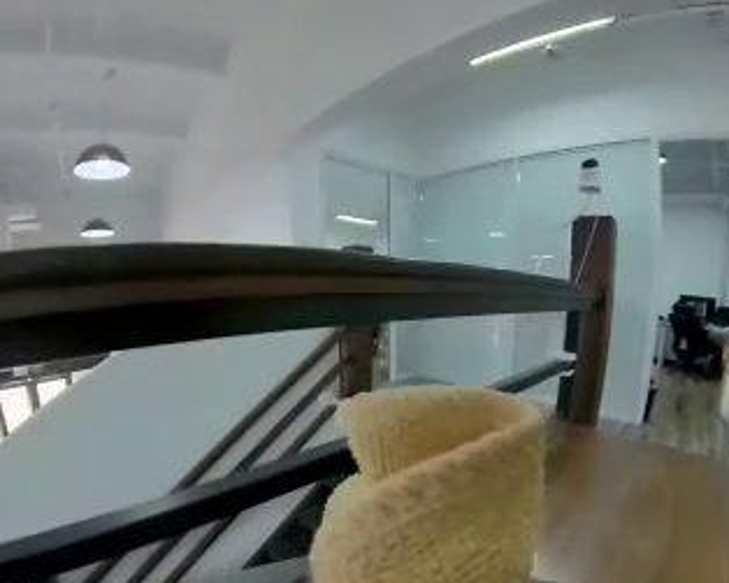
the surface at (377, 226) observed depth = 3939 millimetres.
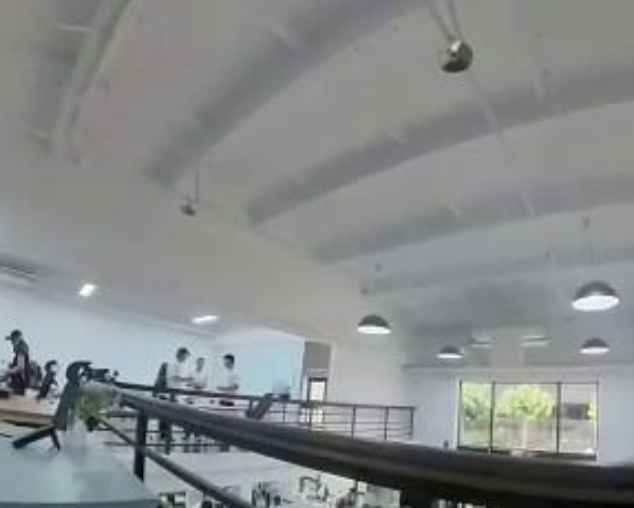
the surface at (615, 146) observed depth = 2644 millimetres.
